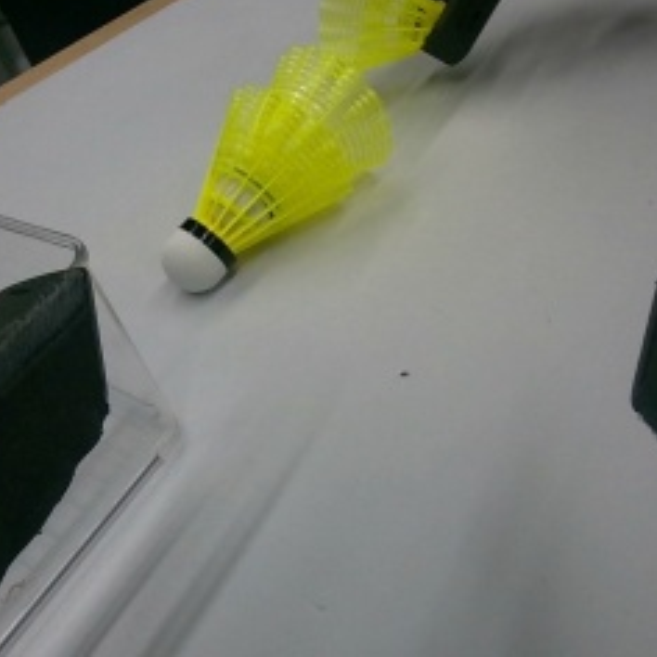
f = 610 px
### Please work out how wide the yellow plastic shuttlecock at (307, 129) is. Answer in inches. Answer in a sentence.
A gripper closing on the yellow plastic shuttlecock at (307, 129) needs an opening of about 1.9 in.

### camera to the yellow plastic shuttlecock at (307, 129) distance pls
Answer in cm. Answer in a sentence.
The yellow plastic shuttlecock at (307, 129) is at a depth of 24.6 cm.

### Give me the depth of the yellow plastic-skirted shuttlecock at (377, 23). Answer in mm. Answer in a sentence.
Relative to the camera, the yellow plastic-skirted shuttlecock at (377, 23) sits at a depth of 302 mm.

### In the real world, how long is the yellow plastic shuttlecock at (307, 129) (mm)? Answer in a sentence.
In real life, the yellow plastic shuttlecock at (307, 129) is about 103 mm long.

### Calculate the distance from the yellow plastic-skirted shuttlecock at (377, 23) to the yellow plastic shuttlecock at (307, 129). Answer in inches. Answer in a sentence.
The Euclidean distance from the yellow plastic-skirted shuttlecock at (377, 23) to the yellow plastic shuttlecock at (307, 129) measures 3.8 in.

